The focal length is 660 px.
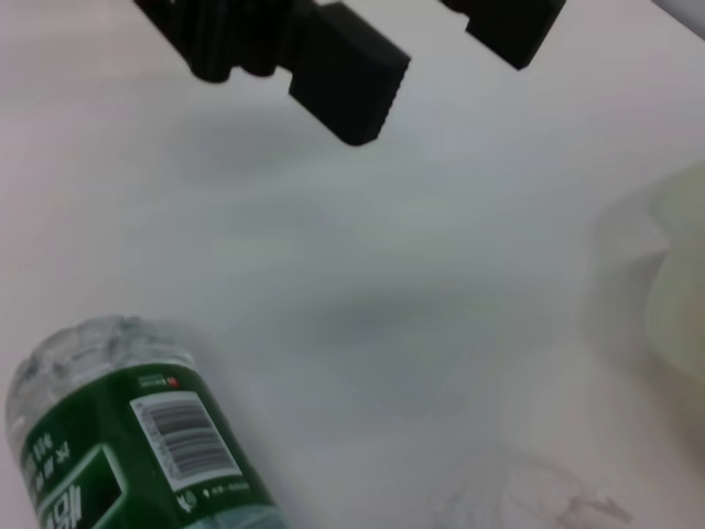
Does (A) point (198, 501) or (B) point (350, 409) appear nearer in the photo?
(A) point (198, 501)

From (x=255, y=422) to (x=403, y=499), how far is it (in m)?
0.061

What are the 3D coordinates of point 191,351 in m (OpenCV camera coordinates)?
(-0.068, 0.034, 0.270)

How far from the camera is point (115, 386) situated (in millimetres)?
189

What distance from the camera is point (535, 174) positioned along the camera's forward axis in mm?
354

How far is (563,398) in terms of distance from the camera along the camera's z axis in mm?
258

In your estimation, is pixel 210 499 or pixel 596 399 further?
pixel 596 399

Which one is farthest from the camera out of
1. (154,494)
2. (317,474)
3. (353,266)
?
(353,266)

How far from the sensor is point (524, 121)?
388 mm

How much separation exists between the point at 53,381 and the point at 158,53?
0.296 metres

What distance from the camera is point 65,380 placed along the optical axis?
0.631 ft

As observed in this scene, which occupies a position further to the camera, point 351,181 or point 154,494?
point 351,181

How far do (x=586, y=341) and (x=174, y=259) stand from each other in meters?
0.184

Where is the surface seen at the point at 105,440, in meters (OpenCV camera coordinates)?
(-0.067, 0.046, 0.178)

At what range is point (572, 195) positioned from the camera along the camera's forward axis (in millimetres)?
343

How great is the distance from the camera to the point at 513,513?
0.742 feet

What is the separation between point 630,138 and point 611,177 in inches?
1.59

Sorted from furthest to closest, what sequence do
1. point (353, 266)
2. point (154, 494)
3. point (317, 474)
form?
point (353, 266) → point (317, 474) → point (154, 494)

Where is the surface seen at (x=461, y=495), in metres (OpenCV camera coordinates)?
(0.035, 0.078, 0.230)

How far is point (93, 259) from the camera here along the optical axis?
0.997 feet

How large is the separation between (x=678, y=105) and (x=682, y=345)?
0.234 m

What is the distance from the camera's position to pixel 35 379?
198mm

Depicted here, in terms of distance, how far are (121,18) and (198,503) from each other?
1.293ft
